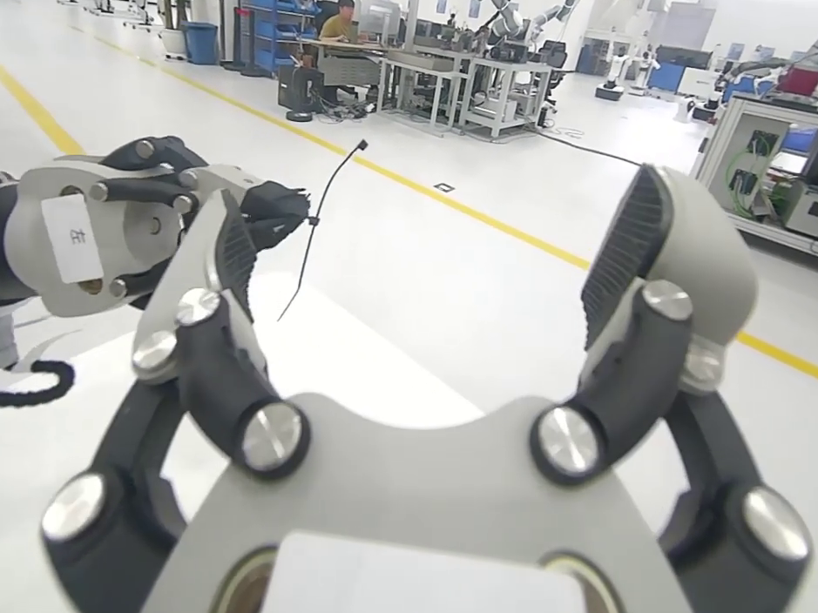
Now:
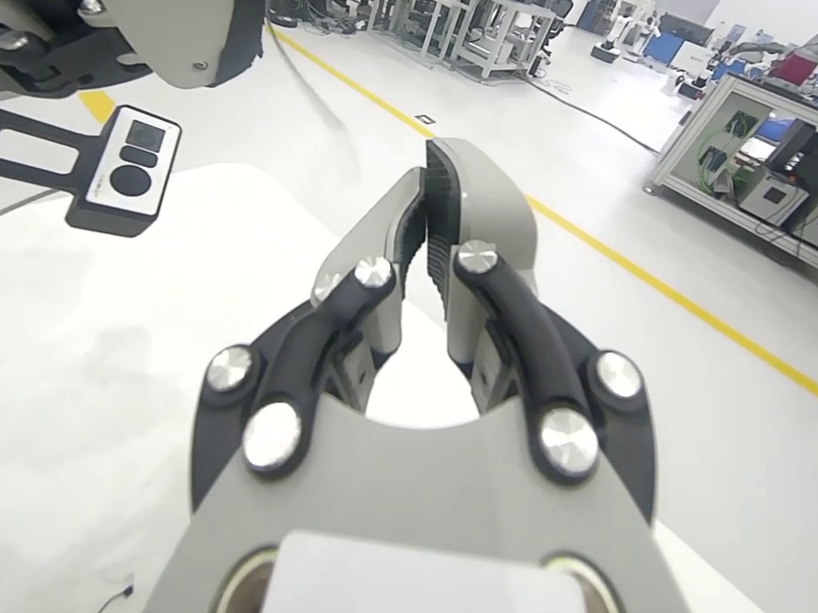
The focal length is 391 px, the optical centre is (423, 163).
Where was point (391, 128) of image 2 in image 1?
[412, 201]
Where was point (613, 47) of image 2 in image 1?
[616, 85]
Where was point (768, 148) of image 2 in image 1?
[800, 160]
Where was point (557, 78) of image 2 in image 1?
[566, 125]
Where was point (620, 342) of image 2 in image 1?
hidden
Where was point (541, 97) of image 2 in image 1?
[553, 145]
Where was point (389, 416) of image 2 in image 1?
hidden
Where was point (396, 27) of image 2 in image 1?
[404, 104]
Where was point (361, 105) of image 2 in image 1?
[381, 184]
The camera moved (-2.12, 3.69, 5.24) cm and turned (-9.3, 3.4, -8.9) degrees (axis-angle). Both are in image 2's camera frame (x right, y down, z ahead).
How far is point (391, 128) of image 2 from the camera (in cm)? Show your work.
In image 1: (412, 201)
Lens distortion: small
Corrected for the turn = (412, 201) rotated by (9.3, -3.4, 8.9) degrees = (388, 134)
Shift in y = 134 − 128 = 6 px, too small to triangulate
Depth ≈ 245.8 cm
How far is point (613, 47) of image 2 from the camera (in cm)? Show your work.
In image 1: (616, 85)
Lens distortion: small
Corrected for the turn = (616, 85) rotated by (9.3, -3.4, 8.9) degrees = (610, 50)
Shift in x = 610 − 613 = -3 px, too small to triangulate
Depth ≈ 624.9 cm
